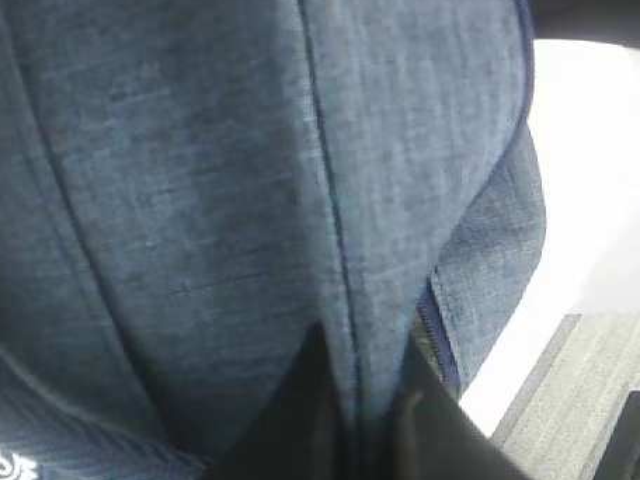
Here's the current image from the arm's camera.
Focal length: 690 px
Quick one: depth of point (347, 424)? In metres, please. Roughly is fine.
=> 0.09 metres
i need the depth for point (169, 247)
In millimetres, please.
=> 128 millimetres
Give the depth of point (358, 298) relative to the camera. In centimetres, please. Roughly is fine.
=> 9 centimetres
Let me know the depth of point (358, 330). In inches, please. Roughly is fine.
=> 4 inches
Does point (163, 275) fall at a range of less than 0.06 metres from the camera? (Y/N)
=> N
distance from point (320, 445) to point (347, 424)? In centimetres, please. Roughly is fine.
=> 1 centimetre
